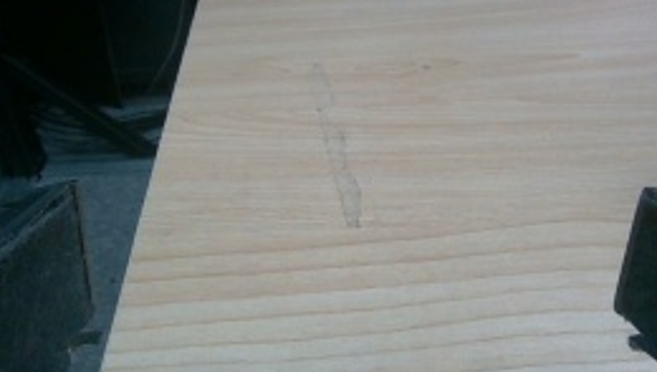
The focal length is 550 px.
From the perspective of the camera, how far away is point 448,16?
16.55 inches

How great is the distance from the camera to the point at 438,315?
0.629ft

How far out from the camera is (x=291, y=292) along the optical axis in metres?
0.206

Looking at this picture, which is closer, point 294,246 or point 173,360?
point 173,360

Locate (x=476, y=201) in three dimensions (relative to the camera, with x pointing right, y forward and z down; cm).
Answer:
(6.5, 24.7, 0.7)

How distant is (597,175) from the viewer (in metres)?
0.257

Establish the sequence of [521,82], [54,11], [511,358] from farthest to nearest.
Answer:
[54,11], [521,82], [511,358]

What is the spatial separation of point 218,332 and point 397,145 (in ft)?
0.466

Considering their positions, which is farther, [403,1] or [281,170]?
[403,1]

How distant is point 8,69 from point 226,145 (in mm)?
976

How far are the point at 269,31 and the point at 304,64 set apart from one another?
0.064 meters

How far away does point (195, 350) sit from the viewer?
185mm

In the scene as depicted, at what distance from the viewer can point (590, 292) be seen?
0.642ft

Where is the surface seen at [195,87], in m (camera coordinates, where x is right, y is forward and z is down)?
(-0.086, 0.350, -0.064)

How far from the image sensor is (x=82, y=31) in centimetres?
128.3

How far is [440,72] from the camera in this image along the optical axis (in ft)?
1.150

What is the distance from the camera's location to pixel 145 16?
132.2 centimetres

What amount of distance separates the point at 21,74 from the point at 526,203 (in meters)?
1.101

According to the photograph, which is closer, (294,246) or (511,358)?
(511,358)

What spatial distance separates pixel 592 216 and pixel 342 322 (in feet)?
0.387

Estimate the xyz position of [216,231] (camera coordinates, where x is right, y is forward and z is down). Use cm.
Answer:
(-5.0, 24.0, 2.0)

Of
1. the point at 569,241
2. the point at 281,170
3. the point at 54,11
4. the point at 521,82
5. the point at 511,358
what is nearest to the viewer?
the point at 511,358

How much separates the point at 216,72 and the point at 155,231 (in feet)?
0.515
